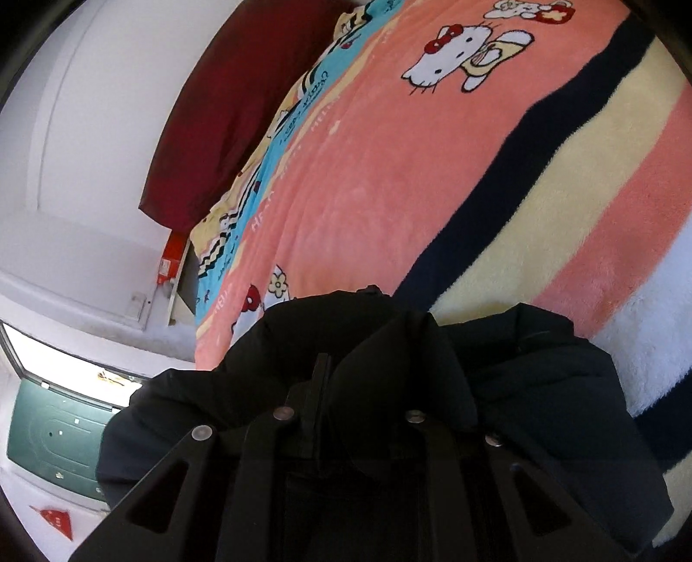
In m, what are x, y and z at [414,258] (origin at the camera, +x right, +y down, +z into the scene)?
(0.045, -0.027, 0.189)

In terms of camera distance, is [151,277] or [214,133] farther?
[151,277]

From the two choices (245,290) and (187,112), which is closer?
(245,290)

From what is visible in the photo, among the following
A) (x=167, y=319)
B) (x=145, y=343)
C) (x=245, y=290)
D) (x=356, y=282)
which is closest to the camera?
(x=356, y=282)

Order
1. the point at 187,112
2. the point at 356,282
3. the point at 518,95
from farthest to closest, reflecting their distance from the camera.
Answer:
the point at 187,112 > the point at 356,282 > the point at 518,95

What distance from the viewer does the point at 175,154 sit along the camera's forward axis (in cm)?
93.9

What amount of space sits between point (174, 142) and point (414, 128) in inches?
49.59

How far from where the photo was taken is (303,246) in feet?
1.145

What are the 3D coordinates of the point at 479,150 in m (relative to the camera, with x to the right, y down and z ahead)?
(0.091, -0.104, 0.155)

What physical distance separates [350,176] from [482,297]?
9.14 inches

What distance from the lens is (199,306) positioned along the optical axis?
3.300ft

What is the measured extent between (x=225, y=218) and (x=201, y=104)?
0.575m

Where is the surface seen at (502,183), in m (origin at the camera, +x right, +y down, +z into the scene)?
(0.093, -0.070, 0.136)

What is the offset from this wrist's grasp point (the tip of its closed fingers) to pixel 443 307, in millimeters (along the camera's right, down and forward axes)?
(55, -29, 29)

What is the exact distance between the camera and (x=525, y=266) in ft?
0.390

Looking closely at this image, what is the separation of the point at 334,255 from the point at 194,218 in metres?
1.251

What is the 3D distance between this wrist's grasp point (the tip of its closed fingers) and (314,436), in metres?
0.056

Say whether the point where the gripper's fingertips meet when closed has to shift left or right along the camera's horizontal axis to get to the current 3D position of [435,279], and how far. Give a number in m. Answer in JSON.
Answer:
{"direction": "right", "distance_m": 0.053}

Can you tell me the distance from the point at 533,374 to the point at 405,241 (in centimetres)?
13.7

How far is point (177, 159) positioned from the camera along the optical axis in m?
0.958

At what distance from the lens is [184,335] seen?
3.878 ft

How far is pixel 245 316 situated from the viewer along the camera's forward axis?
450 mm

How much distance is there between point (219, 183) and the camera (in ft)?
3.579

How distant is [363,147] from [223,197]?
3.496 ft

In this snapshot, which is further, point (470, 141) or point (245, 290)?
point (245, 290)

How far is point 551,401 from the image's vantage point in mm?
80

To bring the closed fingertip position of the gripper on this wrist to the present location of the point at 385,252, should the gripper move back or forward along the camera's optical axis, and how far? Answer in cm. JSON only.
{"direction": "forward", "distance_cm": 8.7}
